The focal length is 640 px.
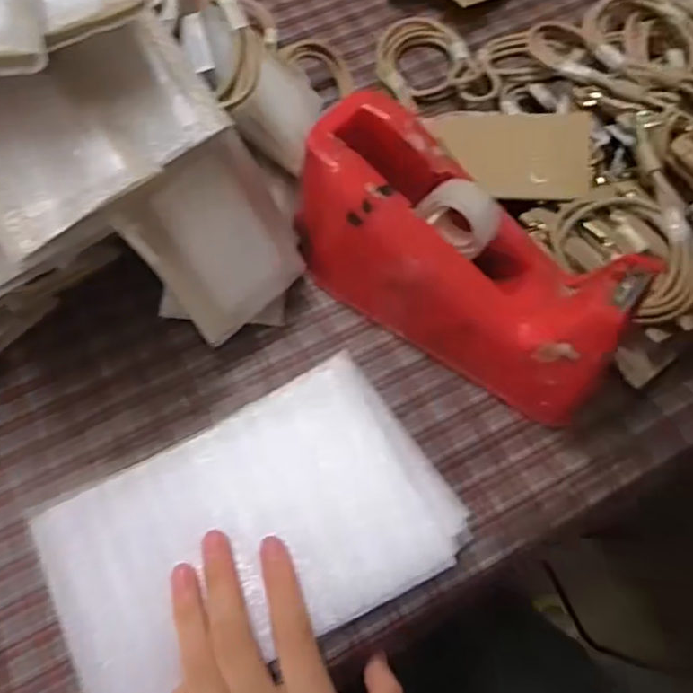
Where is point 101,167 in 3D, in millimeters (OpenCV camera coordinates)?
(-108, -79, 270)

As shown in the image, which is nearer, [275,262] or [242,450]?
[242,450]

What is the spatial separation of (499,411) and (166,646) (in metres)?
0.223

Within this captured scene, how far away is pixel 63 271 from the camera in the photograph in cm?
35.3

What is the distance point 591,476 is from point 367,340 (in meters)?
0.148

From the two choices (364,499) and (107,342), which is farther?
(107,342)

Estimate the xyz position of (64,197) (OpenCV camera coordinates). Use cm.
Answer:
(-11.9, -6.3, 25.8)

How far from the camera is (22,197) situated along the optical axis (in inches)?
10.01

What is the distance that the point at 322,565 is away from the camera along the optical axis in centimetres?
32.3

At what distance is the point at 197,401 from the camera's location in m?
0.382

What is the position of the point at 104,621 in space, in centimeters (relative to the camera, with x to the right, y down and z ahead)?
(-11.6, 13.2, 30.0)

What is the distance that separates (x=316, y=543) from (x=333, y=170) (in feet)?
0.644

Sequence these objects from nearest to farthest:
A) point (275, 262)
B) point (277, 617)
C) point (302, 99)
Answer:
point (277, 617)
point (275, 262)
point (302, 99)

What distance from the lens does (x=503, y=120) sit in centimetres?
46.9

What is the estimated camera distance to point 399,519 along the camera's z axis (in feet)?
1.082

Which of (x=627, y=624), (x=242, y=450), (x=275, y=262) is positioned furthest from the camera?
(x=627, y=624)

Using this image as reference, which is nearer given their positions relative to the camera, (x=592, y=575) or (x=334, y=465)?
(x=334, y=465)

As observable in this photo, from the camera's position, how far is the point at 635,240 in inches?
15.95

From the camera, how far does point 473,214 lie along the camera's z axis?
34.9 cm

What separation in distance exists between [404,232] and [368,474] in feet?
0.426

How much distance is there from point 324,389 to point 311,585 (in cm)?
10.0

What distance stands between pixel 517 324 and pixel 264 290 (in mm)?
143

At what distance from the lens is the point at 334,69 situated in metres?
0.493
